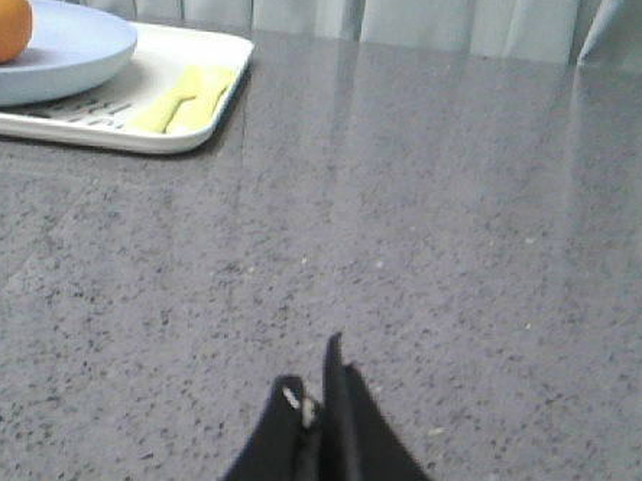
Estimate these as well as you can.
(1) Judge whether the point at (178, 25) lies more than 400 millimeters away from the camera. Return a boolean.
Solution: True
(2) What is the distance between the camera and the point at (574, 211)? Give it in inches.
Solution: 15.9 inches.
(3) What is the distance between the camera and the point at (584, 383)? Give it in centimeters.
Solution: 26.3 centimeters.
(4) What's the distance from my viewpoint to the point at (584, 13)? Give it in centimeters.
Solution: 70.5 centimeters.
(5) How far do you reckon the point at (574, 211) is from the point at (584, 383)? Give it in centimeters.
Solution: 16.2 centimeters.
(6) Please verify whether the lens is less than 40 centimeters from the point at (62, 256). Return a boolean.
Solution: True
